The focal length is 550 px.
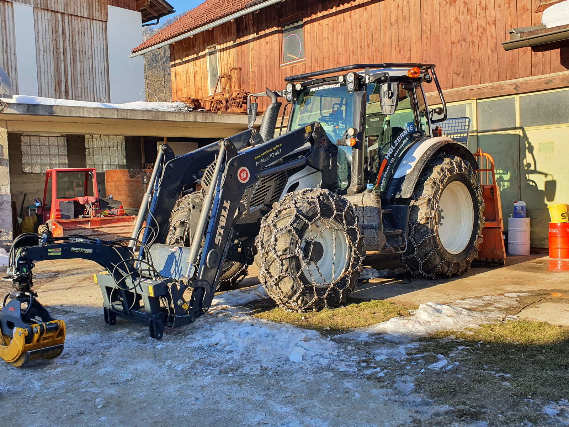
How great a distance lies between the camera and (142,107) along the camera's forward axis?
13523 millimetres

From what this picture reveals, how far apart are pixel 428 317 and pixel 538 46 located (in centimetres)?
600

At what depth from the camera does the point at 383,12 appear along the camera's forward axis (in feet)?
39.6

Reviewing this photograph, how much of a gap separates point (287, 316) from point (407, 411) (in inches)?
88.9

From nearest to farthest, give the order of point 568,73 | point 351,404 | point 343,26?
1. point 351,404
2. point 568,73
3. point 343,26

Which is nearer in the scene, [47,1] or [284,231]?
[284,231]

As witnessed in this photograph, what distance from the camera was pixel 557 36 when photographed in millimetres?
8109

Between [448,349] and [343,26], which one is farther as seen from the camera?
[343,26]

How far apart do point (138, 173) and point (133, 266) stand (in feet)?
34.9

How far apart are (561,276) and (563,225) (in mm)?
1591

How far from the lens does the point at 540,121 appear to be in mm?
9508

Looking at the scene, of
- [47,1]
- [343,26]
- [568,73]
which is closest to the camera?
[568,73]

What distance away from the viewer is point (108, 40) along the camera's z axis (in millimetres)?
17969

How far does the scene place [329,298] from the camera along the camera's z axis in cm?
557

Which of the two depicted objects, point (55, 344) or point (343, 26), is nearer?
point (55, 344)

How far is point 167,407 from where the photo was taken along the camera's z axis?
349cm

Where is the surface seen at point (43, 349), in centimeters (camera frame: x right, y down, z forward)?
(-187, 106, 428)

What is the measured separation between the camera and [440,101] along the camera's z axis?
36.0ft

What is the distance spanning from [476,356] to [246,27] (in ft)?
44.6

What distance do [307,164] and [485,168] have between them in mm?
4810

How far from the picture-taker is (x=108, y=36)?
18.0 meters

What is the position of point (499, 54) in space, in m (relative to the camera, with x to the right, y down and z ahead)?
(3.87, -2.87, 9.94)

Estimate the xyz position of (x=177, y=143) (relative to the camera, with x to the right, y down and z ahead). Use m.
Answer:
(-3.40, -2.23, 17.58)
